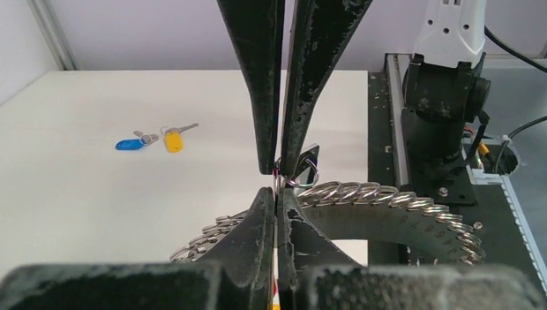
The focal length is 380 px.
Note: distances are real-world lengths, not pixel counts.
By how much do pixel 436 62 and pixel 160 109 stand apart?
47.0cm

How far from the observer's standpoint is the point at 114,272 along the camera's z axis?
0.03 metres

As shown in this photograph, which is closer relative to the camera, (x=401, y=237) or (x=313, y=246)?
(x=313, y=246)

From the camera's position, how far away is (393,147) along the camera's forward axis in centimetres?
53.8

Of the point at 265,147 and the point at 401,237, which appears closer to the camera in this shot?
the point at 265,147

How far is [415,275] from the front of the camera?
33 millimetres

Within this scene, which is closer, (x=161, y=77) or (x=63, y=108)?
(x=63, y=108)

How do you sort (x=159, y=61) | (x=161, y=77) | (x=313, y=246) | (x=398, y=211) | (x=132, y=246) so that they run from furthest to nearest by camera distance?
(x=159, y=61) → (x=161, y=77) → (x=132, y=246) → (x=398, y=211) → (x=313, y=246)

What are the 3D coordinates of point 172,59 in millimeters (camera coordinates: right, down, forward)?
(-225, -213, 851)

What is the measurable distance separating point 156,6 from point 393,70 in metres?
0.49

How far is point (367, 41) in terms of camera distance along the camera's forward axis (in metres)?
0.75

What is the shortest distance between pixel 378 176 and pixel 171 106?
0.39 m

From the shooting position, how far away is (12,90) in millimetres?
778

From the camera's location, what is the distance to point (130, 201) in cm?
50.1

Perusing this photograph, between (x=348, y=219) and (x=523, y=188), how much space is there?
0.39 meters

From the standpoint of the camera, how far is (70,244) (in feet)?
1.49

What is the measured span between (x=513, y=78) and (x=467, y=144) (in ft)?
0.78

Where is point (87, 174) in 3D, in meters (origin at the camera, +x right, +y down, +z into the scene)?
(-0.269, 0.028, 0.556)

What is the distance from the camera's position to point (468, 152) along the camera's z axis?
19.75 inches

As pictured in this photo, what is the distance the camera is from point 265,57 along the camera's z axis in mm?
107

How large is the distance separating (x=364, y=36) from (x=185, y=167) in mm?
442

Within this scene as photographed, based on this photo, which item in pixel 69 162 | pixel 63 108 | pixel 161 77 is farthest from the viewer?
pixel 161 77

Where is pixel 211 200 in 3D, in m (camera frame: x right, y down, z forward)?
(-0.079, 0.057, 0.488)
